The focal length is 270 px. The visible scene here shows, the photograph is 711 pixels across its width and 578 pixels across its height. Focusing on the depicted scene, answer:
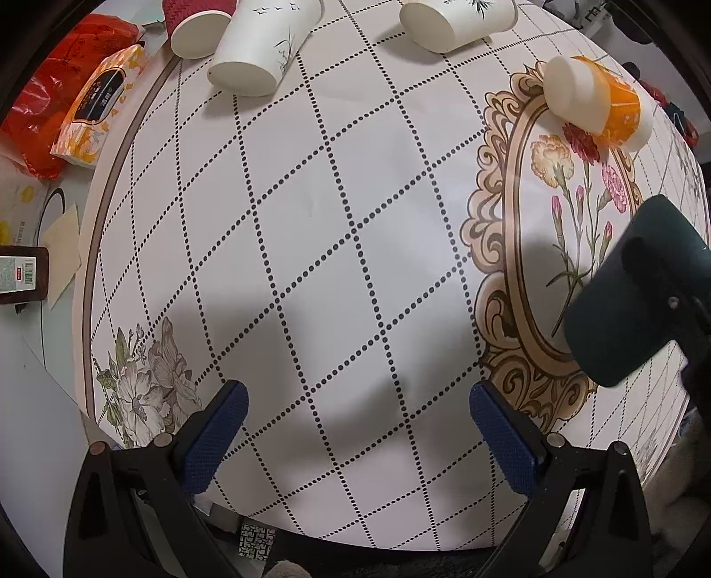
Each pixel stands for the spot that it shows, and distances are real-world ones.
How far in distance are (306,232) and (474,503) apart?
0.821 feet

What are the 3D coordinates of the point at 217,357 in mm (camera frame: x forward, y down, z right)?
(165, 38, -95)

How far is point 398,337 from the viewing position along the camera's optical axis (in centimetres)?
16.1

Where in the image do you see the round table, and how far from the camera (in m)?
[355, 222], 0.157 m

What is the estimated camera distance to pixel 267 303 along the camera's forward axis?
0.530 ft

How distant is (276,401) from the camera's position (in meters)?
0.17

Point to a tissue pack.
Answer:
(97,106)

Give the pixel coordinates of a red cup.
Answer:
(191, 26)

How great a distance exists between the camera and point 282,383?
0.17 meters

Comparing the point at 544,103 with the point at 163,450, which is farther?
the point at 544,103

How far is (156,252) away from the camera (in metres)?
0.16

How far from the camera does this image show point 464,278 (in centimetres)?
15.8

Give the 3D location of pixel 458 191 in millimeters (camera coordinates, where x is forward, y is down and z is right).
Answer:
(153, -69, 64)

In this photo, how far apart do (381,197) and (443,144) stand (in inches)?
2.29

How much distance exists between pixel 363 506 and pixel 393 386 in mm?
110

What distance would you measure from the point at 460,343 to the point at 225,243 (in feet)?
0.54

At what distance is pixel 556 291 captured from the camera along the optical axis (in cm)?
15.6

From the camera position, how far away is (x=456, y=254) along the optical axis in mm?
157

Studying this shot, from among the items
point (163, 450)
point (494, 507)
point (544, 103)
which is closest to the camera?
point (163, 450)

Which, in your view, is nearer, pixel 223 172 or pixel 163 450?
pixel 163 450
